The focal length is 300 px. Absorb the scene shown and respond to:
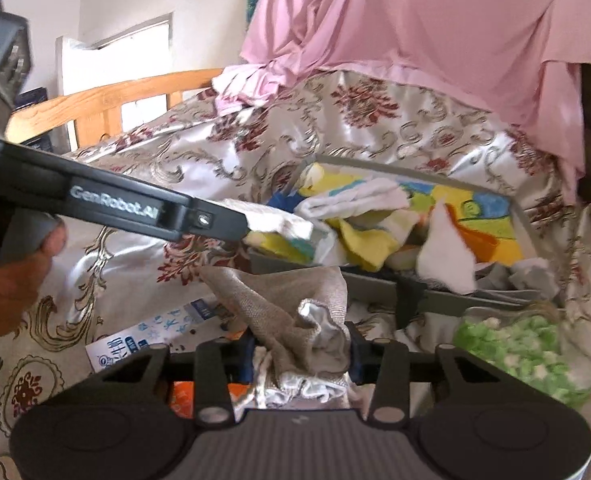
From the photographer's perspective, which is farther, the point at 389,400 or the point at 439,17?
the point at 439,17

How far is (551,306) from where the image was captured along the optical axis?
19.8 cm

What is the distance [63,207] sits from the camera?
0.079 m

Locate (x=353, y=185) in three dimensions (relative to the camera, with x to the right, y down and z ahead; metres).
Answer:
(0.061, -0.058, 0.310)

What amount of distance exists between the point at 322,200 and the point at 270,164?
210 mm

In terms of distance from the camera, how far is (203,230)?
0.138m

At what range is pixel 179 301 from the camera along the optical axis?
0.265 metres

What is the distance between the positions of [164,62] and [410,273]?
1.637 metres

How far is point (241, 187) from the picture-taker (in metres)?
0.441

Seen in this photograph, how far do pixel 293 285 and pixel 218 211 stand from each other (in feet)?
0.167

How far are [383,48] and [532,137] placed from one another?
0.510 metres

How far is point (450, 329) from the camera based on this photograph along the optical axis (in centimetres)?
24.4

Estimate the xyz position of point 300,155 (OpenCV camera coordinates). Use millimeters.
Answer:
(8, -142, 489)

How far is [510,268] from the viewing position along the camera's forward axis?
9.39 inches

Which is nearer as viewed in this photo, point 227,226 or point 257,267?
point 227,226

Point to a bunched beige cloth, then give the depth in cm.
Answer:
(281,306), 13.2 cm

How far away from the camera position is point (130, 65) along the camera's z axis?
4.617 feet

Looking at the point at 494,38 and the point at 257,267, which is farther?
the point at 494,38

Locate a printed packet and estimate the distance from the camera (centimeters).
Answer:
(145,334), 19.6 centimeters
